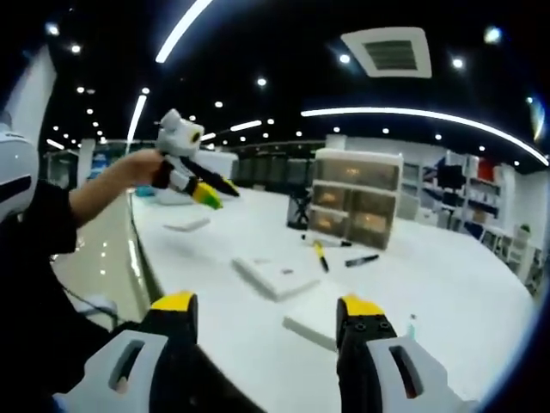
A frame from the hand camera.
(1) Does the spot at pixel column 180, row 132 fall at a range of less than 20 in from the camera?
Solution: Yes.
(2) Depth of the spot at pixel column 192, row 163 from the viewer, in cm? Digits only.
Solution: 32.0
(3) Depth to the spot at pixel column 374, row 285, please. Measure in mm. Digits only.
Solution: 236
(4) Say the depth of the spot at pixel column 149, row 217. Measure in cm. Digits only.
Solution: 50.0
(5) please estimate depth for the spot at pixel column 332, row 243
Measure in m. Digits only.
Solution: 0.411
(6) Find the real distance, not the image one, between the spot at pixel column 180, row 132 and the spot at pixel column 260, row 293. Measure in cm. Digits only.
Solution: 28.0
